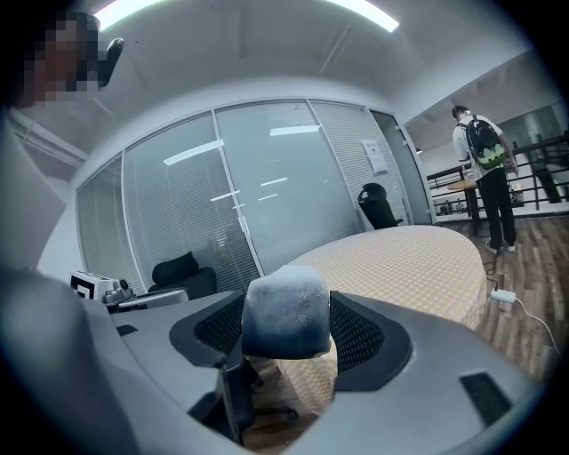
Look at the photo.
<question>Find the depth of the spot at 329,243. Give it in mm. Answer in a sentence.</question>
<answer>The spot at 329,243 is at a depth of 1071 millimetres.</answer>
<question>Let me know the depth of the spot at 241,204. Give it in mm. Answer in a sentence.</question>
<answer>The spot at 241,204 lies at roughly 1065 millimetres from the camera.</answer>
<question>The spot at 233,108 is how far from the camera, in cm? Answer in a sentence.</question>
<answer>Measured from the camera, the spot at 233,108 is 107.3 centimetres away.</answer>
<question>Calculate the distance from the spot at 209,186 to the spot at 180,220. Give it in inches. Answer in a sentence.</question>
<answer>Between the spot at 209,186 and the spot at 180,220, the distance is 15.1 inches.</answer>
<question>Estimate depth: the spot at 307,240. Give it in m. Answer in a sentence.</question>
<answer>The camera sees the spot at 307,240 at a depth of 1.171 metres.</answer>
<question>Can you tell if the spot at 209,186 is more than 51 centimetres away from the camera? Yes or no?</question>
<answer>Yes.</answer>
